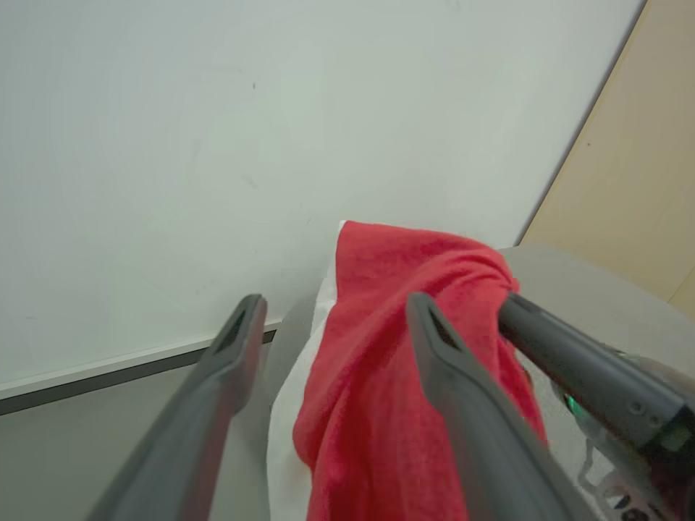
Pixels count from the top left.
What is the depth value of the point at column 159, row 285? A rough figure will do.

64 centimeters

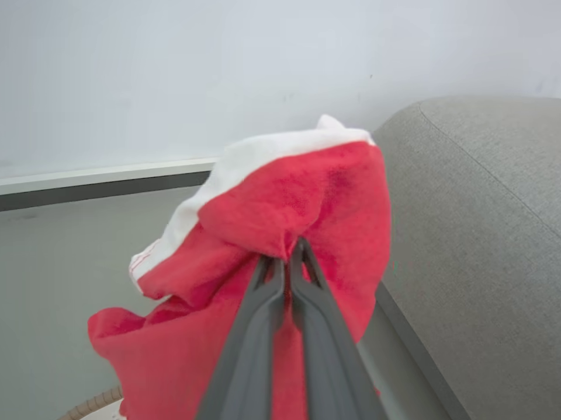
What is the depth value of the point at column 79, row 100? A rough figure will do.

44 centimeters

